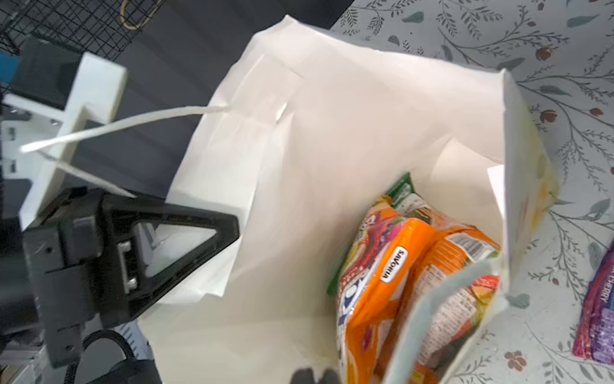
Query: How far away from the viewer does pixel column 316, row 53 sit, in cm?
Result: 21.7 centimeters
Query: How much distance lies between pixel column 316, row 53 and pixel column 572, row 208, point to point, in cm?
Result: 30.6 centimeters
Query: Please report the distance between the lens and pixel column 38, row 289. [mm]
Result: 178 millimeters
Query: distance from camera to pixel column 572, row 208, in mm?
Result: 368 millimeters
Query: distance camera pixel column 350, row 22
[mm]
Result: 576 millimeters
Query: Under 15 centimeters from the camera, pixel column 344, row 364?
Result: no
